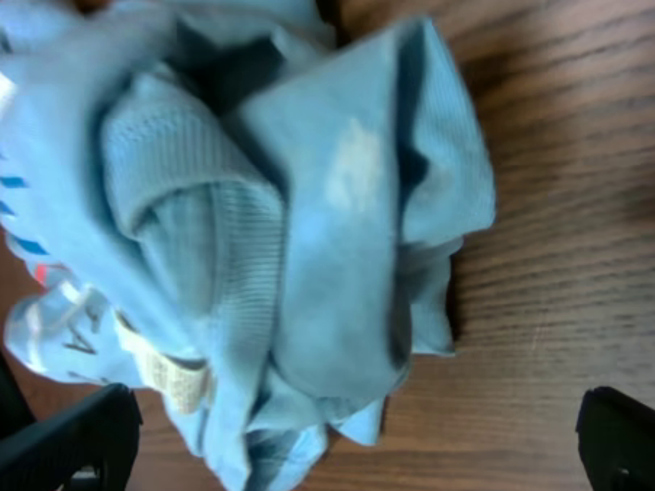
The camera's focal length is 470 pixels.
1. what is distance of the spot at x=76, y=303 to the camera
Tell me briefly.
The spot at x=76, y=303 appears at a camera distance of 0.187 m.
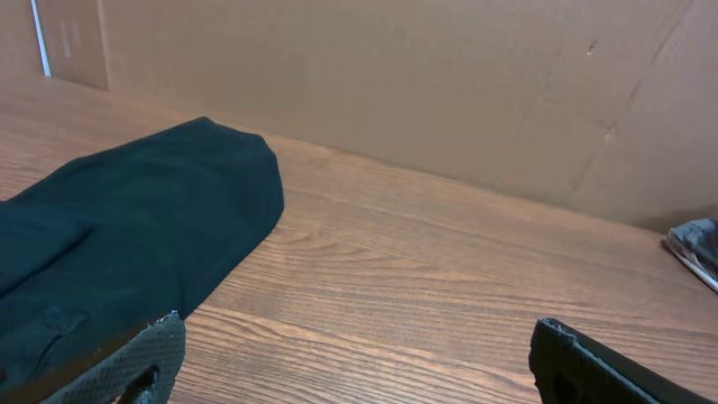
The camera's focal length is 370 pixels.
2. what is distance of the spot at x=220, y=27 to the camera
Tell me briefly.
The spot at x=220, y=27 appears at a camera distance of 0.528 m.
